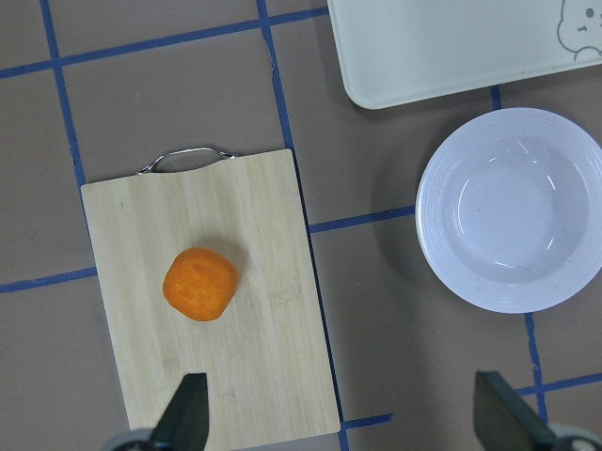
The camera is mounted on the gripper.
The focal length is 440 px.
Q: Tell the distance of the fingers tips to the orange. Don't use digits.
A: Two hundred ninety-four millimetres
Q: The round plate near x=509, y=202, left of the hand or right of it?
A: Right
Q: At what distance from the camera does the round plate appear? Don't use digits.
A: Four hundred ninety-nine millimetres
